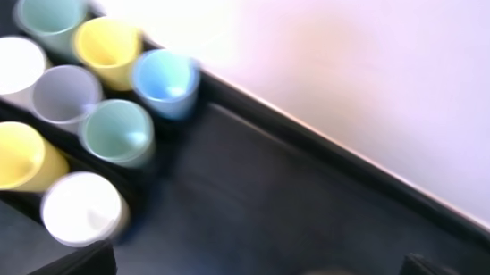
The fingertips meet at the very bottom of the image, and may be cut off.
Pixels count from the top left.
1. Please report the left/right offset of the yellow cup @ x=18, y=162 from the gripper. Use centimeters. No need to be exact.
left 27 centimeters
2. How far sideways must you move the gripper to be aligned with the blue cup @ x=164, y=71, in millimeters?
left 120 millimeters
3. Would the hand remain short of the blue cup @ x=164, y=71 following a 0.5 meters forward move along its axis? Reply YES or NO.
NO
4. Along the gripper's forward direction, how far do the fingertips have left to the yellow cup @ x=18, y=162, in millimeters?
approximately 214 millimeters
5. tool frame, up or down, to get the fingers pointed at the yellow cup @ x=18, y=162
down
